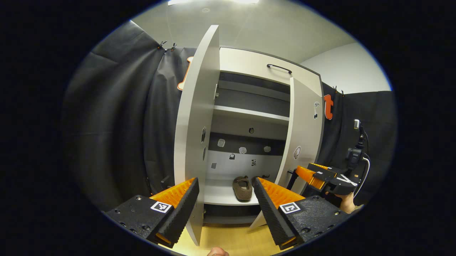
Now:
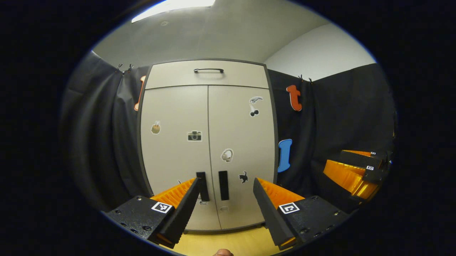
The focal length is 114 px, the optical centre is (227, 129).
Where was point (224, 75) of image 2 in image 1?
[291, 77]
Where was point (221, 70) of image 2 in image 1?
[290, 71]
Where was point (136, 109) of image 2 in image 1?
[179, 88]
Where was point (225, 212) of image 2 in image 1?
hidden
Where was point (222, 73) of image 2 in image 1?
[290, 74]
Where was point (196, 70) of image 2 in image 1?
[269, 65]
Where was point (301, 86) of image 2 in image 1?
[335, 97]
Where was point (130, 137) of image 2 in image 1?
[168, 117]
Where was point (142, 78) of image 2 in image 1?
[189, 59]
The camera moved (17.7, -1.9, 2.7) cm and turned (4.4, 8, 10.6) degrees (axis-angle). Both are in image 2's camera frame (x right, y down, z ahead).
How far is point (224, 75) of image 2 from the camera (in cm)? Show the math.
Same point in image 1: (291, 77)
Lens distortion: too large to triangulate
Estimated depth: about 39.7 cm
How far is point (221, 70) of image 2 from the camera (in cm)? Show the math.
Same point in image 1: (290, 71)
Lens distortion: too large to triangulate
Estimated depth: about 39.0 cm
